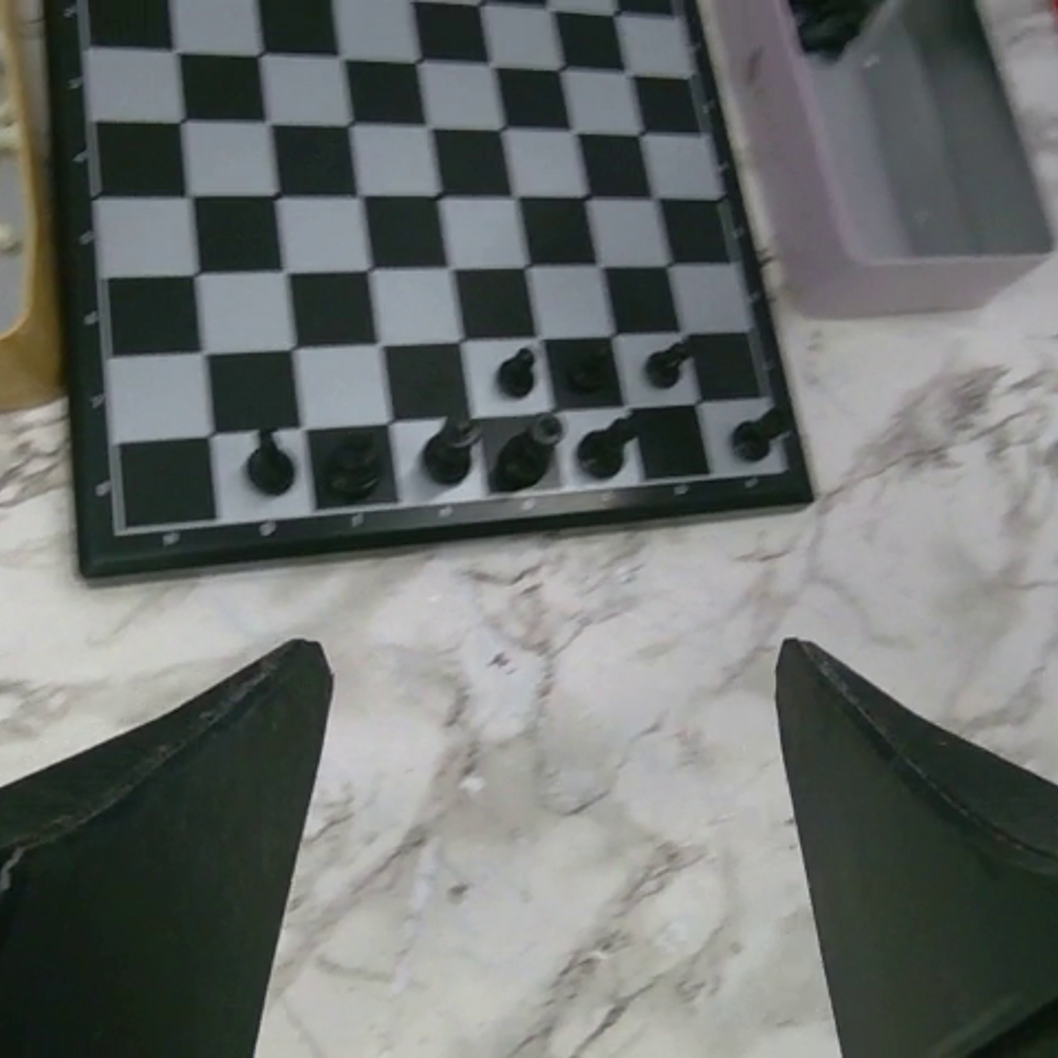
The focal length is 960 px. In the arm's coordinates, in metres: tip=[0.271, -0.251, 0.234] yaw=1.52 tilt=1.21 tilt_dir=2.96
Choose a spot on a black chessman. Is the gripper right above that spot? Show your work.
Black chessman: at (525, 461)
Where the gripper would land: (382, 771)
Offset right in the picture ≈ 0.042 m
Offset up in the picture ≈ 0.111 m
Picture right, in the arm's axes = (cos(yaw), sin(yaw)) = (cos(1.52), sin(1.52)) = (0.051, 0.999)
Picture up, in the arm's axes = (-sin(yaw), cos(yaw)) = (-0.999, 0.051)
Move = offset right × picture right + offset up × picture up = 0.042 × (0.051, 0.999) + 0.111 × (-0.999, 0.051) = (-0.109, 0.048) m
Goal = tip + move = (0.271, -0.251) + (-0.109, 0.048) = (0.162, -0.203) m
Distance to move = √((-0.109)² + 0.048²) = 0.119 m
Lined up (within 0.02 m)? 0.119 ≥ 0.02, so no
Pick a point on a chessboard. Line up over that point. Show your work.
Chessboard: at (419, 329)
Where the gripper would land: (382, 771)
Offset right in the picture ≈ 0.001 m
Offset up in the picture ≈ 0.164 m
Picture right, in the arm's axes = (cos(yaw), sin(yaw)) = (cos(1.52), sin(1.52)) = (0.051, 0.999)
Picture up, in the arm's axes = (-sin(yaw), cos(yaw)) = (-0.999, 0.051)
Move = offset right × picture right + offset up × picture up = 0.001 × (0.051, 0.999) + 0.164 × (-0.999, 0.051) = (-0.164, 0.009) m
Goal = tip + move = (0.271, -0.251) + (-0.164, 0.009) = (0.107, -0.242) m
Distance to move = √((-0.164)² + 0.009²) = 0.164 m
Lined up before the move (within 0.02 m)? 0.164 ≥ 0.02, so no
